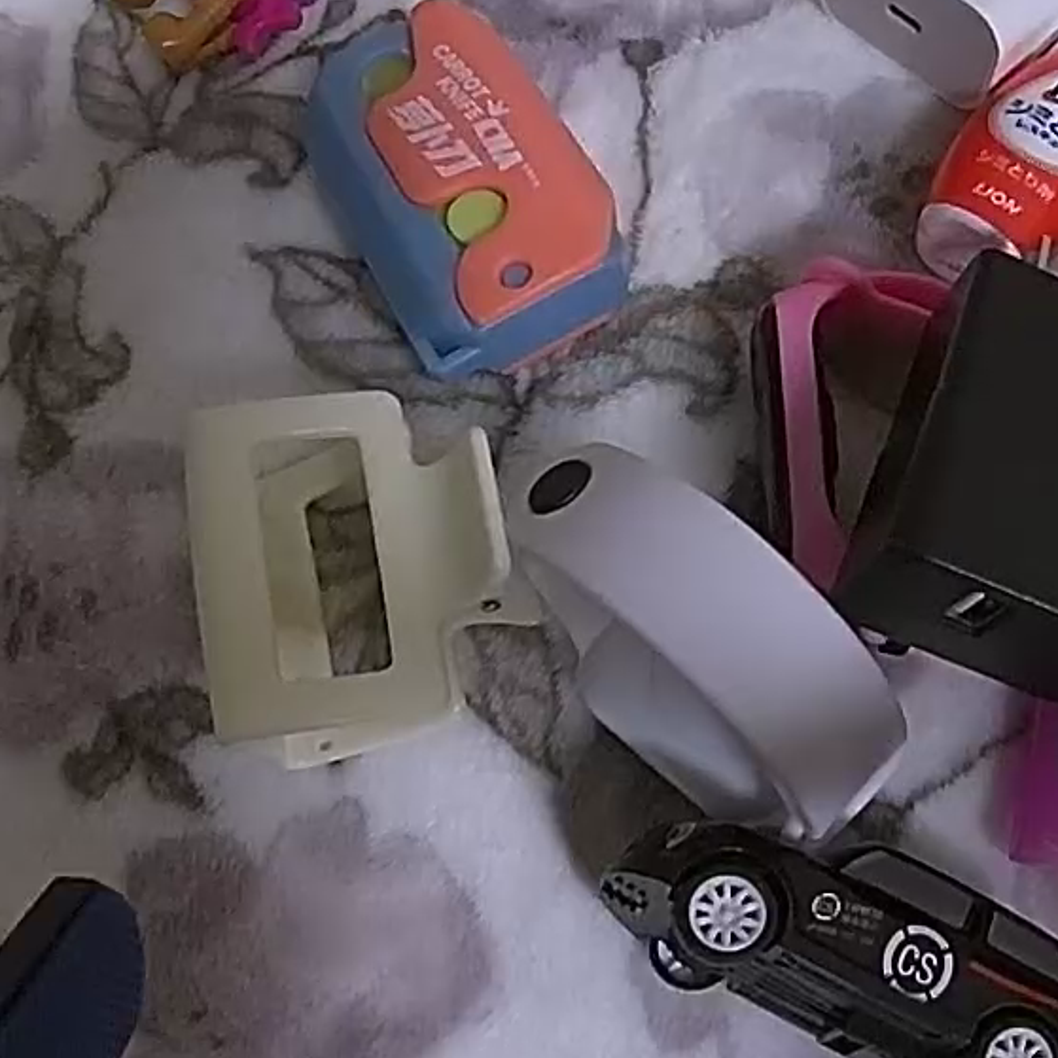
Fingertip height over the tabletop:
1.6in
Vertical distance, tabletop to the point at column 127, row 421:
0.0in
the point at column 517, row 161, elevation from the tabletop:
0.8in
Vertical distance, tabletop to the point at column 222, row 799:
0.0in
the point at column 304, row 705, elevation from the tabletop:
1.1in
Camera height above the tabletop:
7.0in
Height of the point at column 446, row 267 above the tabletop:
0.7in
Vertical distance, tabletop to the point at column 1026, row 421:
1.7in
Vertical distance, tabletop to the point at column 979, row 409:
1.7in
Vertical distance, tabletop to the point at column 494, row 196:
0.7in
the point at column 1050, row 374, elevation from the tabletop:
1.6in
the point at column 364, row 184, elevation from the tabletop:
0.6in
